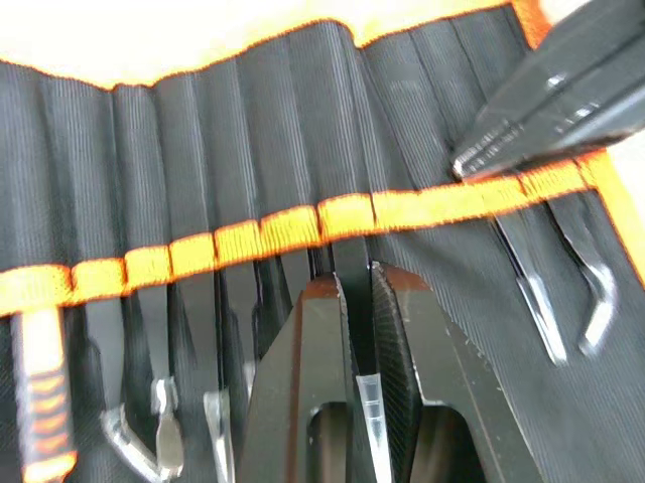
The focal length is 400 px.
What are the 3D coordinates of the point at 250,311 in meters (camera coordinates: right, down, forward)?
(-0.019, 0.018, 0.102)

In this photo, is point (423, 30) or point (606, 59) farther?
point (423, 30)

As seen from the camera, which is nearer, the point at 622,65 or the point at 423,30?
the point at 622,65

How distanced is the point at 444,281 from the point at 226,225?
6.0 cm

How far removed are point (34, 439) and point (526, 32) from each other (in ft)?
0.549

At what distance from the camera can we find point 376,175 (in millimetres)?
108

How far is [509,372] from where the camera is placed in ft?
0.324

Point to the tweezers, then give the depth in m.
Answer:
(369, 408), 0.094 m

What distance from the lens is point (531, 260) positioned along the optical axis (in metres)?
0.106

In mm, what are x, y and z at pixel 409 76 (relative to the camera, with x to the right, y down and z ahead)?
(27, -50, 121)

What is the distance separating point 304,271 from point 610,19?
95 millimetres

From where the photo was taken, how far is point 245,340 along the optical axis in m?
0.102

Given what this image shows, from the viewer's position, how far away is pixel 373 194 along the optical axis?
0.106 meters

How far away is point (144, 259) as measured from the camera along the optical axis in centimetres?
10.6

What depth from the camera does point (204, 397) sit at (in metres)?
0.102

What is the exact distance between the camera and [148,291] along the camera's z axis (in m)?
0.106

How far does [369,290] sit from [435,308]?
0.084 ft
